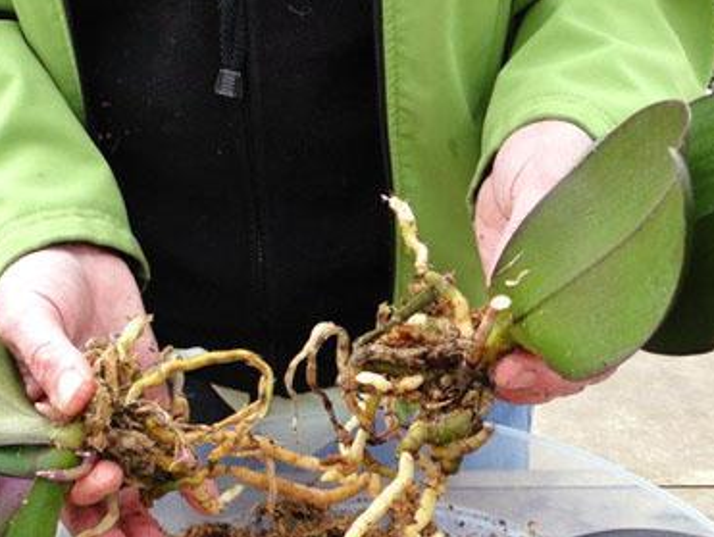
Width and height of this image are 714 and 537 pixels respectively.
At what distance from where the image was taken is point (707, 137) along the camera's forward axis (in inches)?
16.4

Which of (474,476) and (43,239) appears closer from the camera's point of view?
(43,239)

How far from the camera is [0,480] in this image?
47 cm

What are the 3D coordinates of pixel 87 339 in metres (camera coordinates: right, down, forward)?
(-0.14, 0.04, 0.53)

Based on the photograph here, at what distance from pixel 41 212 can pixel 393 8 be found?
0.23 m

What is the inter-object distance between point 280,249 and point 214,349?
103 mm

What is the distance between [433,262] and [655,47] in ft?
0.62

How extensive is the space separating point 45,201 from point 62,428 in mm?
152

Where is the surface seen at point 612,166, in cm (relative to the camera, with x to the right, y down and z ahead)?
(9, -4, 40)

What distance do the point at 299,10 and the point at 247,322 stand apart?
0.22 metres

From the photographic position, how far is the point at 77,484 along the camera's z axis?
46cm

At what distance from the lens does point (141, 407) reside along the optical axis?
475mm

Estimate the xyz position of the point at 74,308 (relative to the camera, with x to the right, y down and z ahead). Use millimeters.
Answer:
(-140, 20, 523)

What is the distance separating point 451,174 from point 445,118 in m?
0.04

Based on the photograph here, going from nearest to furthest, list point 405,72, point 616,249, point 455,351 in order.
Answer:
point 616,249
point 455,351
point 405,72

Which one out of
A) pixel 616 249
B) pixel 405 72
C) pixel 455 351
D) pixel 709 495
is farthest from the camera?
pixel 709 495

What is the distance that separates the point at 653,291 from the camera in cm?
36

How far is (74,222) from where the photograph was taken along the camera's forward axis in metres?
0.55

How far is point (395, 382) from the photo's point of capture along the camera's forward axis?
0.48 metres

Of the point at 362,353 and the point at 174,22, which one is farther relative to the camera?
the point at 174,22

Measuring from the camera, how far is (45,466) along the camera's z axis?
444 mm

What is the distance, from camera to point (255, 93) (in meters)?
0.65

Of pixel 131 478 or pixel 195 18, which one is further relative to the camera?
pixel 195 18
